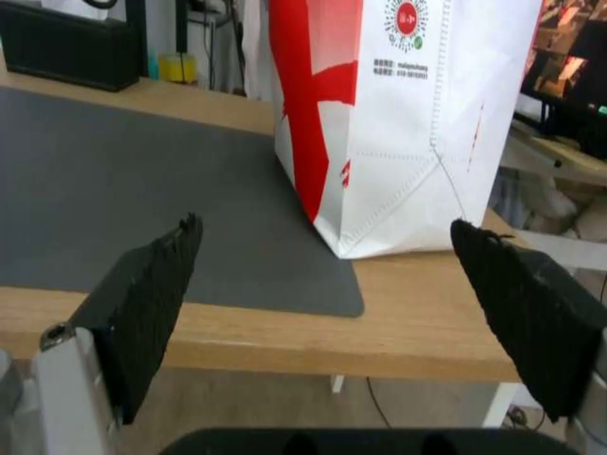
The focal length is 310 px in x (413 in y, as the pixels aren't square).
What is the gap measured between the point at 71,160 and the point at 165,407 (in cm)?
93.6

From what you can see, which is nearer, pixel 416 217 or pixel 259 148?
pixel 416 217

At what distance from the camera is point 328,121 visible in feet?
1.097

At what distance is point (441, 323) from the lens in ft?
1.151

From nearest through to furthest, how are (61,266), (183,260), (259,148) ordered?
1. (183,260)
2. (61,266)
3. (259,148)

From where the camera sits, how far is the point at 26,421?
0.212 ft

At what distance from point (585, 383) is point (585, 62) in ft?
5.076

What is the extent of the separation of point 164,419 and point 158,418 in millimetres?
21

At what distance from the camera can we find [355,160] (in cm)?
32.9

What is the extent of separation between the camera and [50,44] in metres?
0.615

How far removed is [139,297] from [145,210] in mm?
341

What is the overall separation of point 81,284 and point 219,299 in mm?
129

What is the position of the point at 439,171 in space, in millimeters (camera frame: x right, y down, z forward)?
(161, -47, 362)

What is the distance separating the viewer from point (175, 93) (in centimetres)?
73.1

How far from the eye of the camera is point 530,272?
0.297 feet

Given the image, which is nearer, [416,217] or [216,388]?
[416,217]

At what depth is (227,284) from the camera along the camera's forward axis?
32.8 centimetres

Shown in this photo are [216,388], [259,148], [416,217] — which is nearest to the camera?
[416,217]

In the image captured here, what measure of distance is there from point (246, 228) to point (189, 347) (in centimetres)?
15.1

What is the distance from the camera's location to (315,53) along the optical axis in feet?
1.061

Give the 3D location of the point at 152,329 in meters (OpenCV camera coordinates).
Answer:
(-0.045, 0.024, 0.091)

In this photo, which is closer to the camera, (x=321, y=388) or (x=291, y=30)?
(x=291, y=30)

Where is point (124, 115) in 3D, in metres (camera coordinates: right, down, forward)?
(-0.337, -0.154, 0.578)
